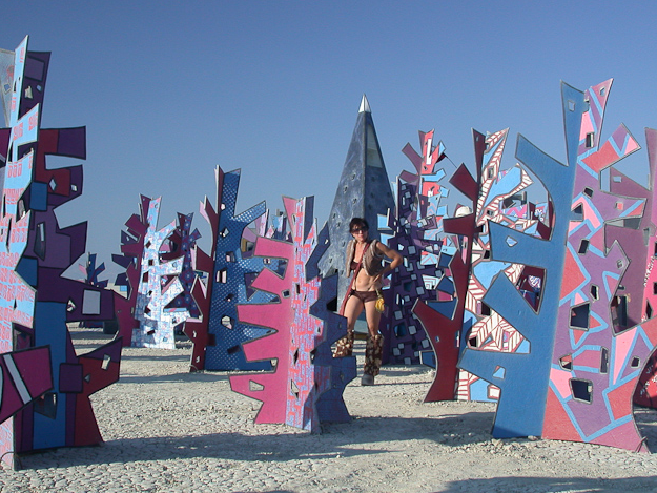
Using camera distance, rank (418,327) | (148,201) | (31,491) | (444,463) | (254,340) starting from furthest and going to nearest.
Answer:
(148,201) > (418,327) > (254,340) > (444,463) > (31,491)

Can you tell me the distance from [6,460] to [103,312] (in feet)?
2.92

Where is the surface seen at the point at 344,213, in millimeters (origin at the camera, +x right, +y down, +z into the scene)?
(250, -520, 10668)

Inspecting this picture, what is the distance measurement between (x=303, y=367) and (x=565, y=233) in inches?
72.2

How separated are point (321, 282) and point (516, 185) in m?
2.28

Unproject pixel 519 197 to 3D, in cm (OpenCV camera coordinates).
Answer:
(266, -69, 938)

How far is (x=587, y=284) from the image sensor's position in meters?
4.08

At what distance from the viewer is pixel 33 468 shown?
3.28 m

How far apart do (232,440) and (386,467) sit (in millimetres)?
999

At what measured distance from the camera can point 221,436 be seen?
13.4 feet

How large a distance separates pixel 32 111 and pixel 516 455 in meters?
3.16

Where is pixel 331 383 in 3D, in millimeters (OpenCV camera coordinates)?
(19, 866, 4255)

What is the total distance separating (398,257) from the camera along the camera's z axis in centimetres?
561

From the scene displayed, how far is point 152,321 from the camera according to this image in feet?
29.9

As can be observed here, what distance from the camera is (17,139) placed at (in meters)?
3.42

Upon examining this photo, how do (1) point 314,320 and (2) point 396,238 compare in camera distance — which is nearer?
(1) point 314,320

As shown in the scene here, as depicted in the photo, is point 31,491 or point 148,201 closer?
point 31,491

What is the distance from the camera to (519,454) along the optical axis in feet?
12.3

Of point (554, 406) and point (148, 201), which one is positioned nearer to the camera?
point (554, 406)

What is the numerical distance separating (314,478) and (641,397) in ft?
10.7

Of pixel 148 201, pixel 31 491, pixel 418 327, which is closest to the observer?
pixel 31 491

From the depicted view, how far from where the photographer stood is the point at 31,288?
11.0ft

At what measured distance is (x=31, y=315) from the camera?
11.1 ft
